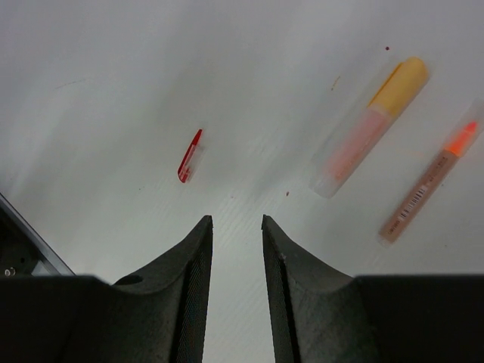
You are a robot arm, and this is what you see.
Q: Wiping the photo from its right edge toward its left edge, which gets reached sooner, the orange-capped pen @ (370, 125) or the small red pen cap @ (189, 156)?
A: The orange-capped pen
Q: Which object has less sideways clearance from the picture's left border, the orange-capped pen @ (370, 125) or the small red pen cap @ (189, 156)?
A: The small red pen cap
